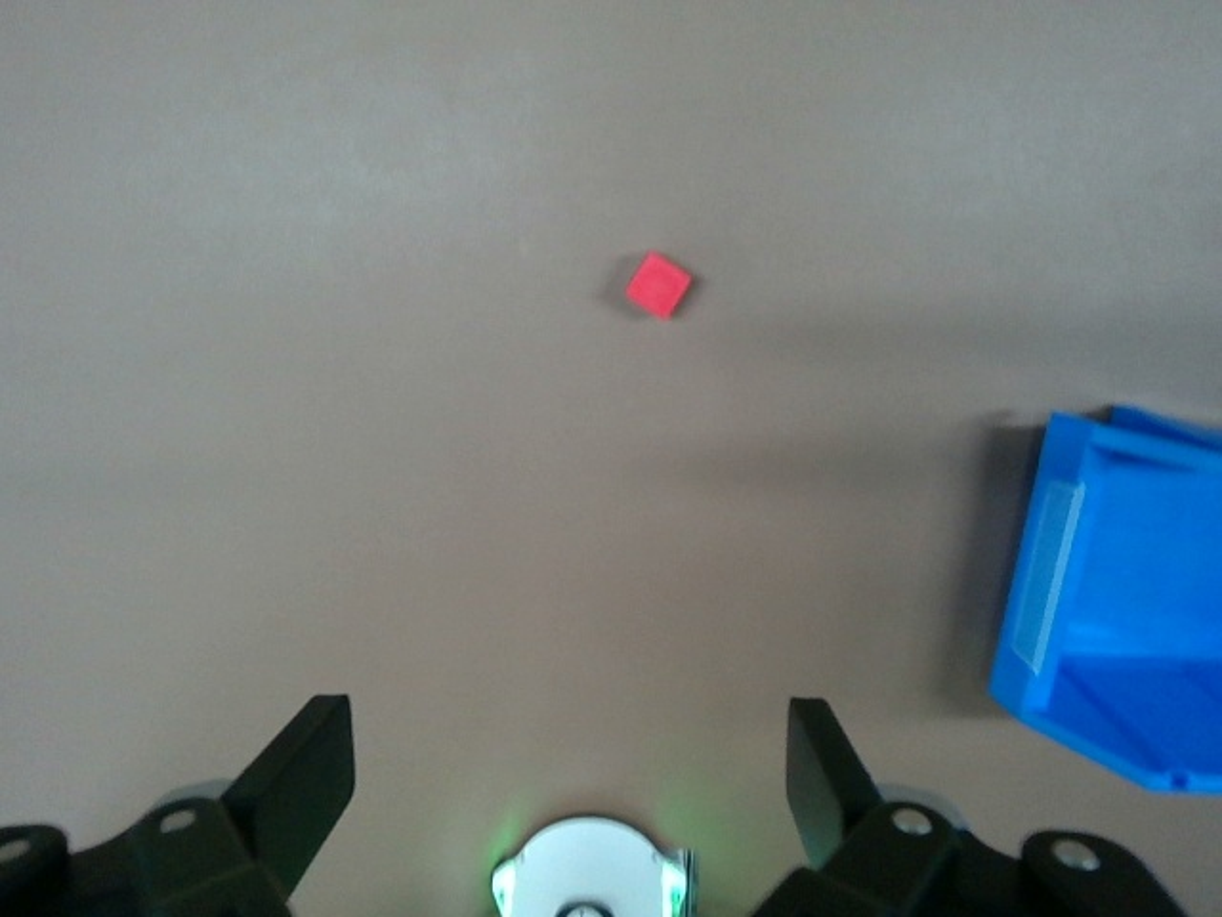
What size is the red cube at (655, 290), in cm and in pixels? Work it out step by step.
Real size: about 3.7 cm
Edge pixels: (645, 308), (672, 262)
Size in the image = sqrt((672 - 645)^2 + (308 - 262)^2) = 53 px
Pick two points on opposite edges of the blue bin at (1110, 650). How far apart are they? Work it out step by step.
Real size: about 24.5 cm
Edge pixels: (1106, 423), (1106, 765)
Size in the image = 765 - 423 = 342 px
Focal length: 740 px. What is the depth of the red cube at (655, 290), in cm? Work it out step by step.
Depth = focal length * real size / size in the image = 740 * 3.7 / 53 = 51.7 cm
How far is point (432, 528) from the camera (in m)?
0.616
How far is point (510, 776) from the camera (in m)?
0.684
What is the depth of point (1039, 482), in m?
0.567
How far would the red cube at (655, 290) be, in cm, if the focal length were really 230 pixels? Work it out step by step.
Depth = focal length * real size / size in the image = 230 * 3.7 / 53 = 16.1 cm
